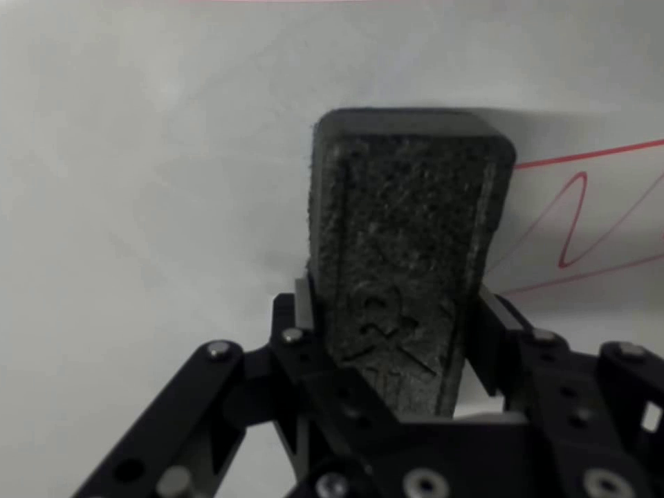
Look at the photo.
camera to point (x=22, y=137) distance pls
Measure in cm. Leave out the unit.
12.7
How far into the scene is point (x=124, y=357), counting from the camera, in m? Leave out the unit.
0.166
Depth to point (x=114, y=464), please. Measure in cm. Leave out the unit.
8.3
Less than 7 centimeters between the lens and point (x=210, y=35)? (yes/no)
No.
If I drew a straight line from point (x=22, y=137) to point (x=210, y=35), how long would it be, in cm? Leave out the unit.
6.1
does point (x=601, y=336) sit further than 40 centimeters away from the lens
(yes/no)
No.
